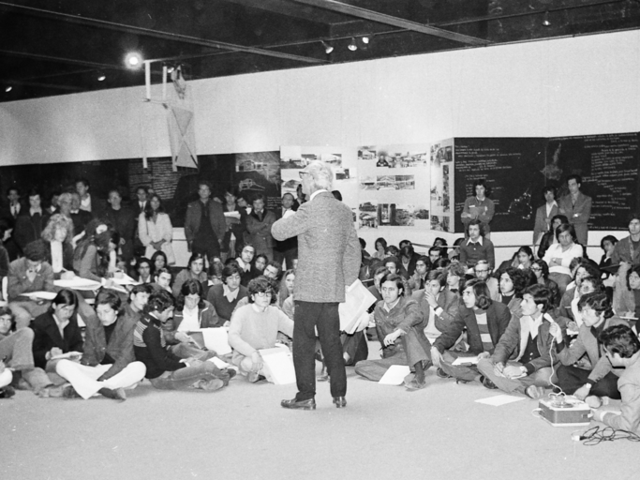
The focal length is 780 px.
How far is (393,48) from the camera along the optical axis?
11424mm

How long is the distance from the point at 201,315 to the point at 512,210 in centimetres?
494

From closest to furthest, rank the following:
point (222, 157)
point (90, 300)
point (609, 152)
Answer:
point (90, 300) → point (609, 152) → point (222, 157)

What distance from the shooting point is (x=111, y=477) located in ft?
13.7

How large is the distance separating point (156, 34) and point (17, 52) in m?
2.17

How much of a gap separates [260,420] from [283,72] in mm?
8205

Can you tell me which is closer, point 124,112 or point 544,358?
point 544,358

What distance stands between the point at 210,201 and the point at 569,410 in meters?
8.02

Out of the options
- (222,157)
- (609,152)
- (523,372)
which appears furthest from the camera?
(222,157)

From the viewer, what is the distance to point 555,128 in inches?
413

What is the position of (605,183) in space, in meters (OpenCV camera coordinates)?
(3.79, -0.75, 10.20)

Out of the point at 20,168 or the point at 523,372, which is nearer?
the point at 523,372

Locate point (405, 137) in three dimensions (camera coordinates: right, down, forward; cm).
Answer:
(128, -154, 1163)

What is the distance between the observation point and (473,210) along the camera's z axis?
34.7ft

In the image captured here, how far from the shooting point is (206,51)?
11.5m

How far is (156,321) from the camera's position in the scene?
261 inches

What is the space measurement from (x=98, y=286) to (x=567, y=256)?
203 inches

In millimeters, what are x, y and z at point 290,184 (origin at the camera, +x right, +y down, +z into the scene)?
(-440, -851, 11938)

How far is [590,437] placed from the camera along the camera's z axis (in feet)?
15.1

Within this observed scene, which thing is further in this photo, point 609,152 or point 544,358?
point 609,152

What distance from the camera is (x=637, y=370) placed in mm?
4675

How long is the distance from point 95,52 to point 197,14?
2119mm

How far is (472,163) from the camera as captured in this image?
10.7 metres
